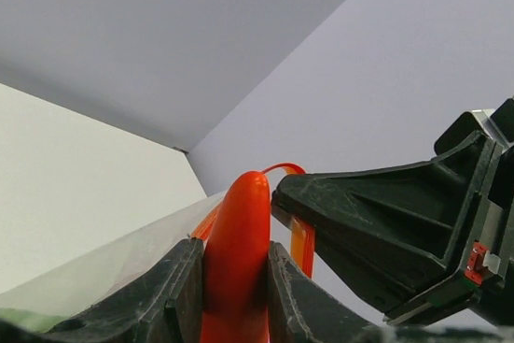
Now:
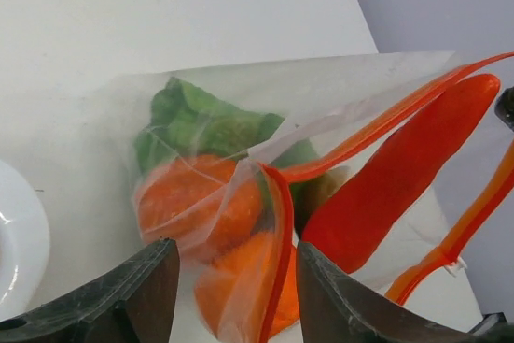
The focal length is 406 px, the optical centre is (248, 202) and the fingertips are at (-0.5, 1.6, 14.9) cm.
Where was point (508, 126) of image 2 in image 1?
[285, 226]
